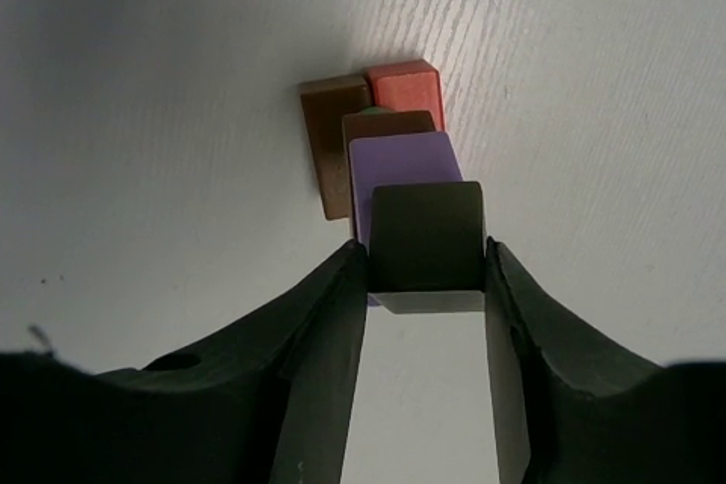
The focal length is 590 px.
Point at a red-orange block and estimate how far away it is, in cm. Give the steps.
Pixel: (406, 86)
Edge pixels: (376, 102), (440, 94)
Size in pixels = √((440 - 376)² + (102 - 94)²) = 64 px
Physical size ≈ 2.9 cm
Distance from the camera = focal length × physical size / size in pixels = 590 × 2.9 / 64 = 26.7 cm
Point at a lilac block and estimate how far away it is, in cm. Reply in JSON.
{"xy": [406, 158], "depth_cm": 17.1}
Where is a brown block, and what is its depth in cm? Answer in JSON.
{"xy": [327, 100], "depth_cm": 25.5}
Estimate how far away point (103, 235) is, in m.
0.280
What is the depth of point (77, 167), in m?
0.267
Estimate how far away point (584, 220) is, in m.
0.340
